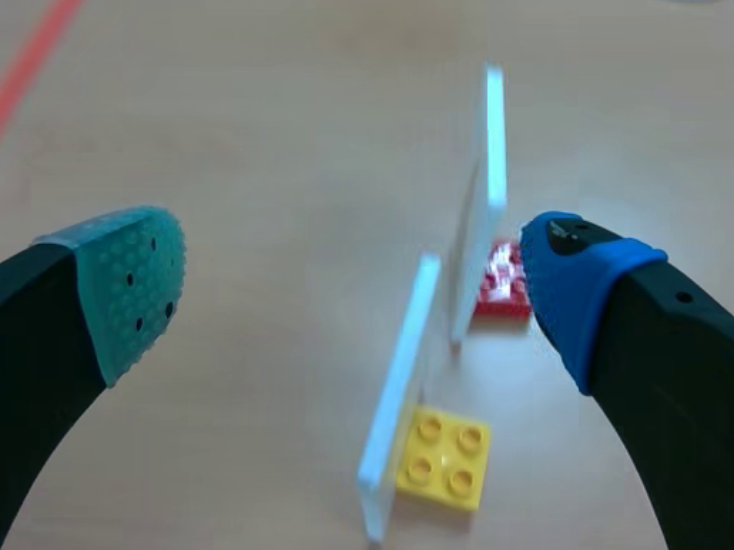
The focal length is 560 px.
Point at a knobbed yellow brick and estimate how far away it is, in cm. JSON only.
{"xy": [442, 456], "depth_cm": 22.8}
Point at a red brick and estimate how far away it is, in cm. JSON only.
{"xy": [503, 282], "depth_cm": 27.6}
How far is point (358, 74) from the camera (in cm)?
38.2
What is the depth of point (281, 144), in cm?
34.6
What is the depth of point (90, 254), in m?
0.10
